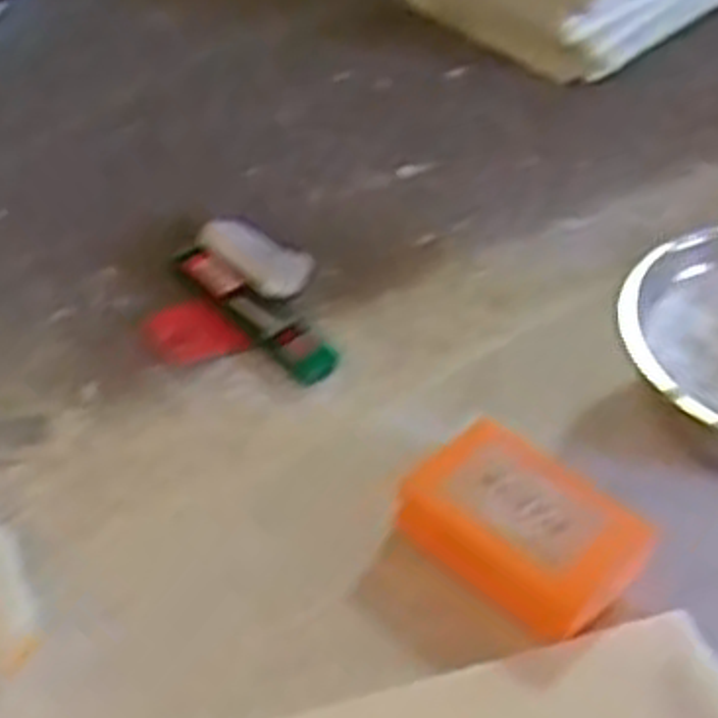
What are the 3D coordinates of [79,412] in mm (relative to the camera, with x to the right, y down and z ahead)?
(-140, 27, 615)

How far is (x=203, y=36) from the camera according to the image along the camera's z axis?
0.891 metres

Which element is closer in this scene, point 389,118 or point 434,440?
point 434,440

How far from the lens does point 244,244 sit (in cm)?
69.2

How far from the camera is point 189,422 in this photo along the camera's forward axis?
2.003ft

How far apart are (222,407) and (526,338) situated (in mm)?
160

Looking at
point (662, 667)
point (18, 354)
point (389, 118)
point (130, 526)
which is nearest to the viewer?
point (662, 667)

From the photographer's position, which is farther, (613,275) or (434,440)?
(613,275)

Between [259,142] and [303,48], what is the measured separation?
11.0 centimetres

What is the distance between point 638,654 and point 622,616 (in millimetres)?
18

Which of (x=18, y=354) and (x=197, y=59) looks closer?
(x=18, y=354)

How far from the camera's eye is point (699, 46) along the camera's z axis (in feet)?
3.014

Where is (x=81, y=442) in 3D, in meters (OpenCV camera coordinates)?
(-0.135, 0.041, 0.599)

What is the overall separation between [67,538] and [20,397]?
0.108 meters

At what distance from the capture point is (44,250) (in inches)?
27.87

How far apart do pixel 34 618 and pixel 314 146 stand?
387 millimetres

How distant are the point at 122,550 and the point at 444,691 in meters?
0.156

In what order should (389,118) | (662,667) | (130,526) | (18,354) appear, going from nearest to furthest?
(662,667)
(130,526)
(18,354)
(389,118)

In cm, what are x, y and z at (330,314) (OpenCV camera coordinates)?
(-1.5, -2.4, 67.1)

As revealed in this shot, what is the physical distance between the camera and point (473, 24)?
2.959ft

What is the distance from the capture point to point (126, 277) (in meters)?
0.693

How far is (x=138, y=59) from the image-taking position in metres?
0.879

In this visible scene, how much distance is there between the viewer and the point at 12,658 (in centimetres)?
47.2
